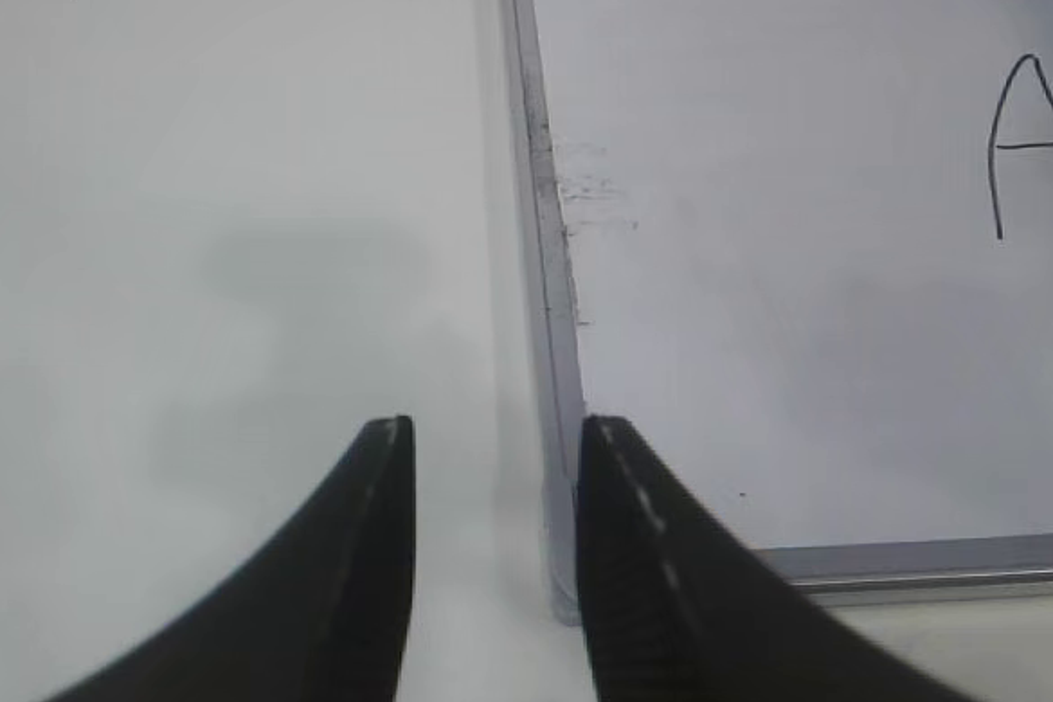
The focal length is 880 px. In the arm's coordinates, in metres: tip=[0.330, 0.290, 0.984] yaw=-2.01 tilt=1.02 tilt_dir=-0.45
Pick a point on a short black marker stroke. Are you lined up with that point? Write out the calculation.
Short black marker stroke: at (994, 146)
Spot straight below the gripper: below the picture
Offset right in the picture ≈ 0.239 m
Offset up in the picture ≈ 0.244 m
Picture right, in the arm's axes = (cos(yaw), sin(yaw)) = (cos(-2.01), sin(-2.01)) = (-0.425, -0.905)
Picture up, in the arm's axes = (-sin(yaw), cos(yaw)) = (0.905, -0.425)
Move = offset right * picture right + offset up * picture up = 0.239 * (-0.425, -0.905) + 0.244 * (0.905, -0.425) = (0.119, -0.320) m
New position = tip + move = (0.330, 0.290) + (0.119, -0.320) = (0.449, -0.030) m
Distance to move = sqrt(0.119^2 + (-0.320)^2) = 0.341 m
Lined up (within 0.02 m)? 0.341 >= 0.02, so no
